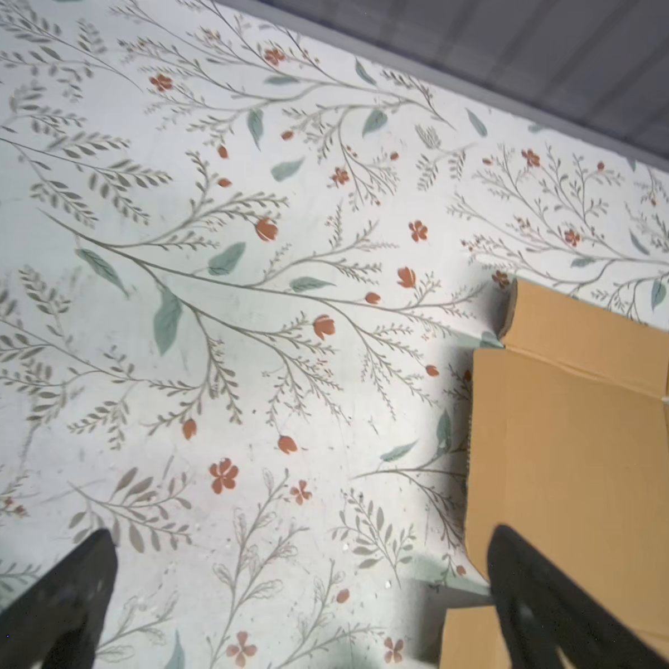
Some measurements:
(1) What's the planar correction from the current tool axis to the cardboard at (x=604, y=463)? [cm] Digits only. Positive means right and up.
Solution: +21.8, -11.0
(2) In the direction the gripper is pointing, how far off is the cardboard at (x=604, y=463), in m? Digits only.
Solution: 0.138
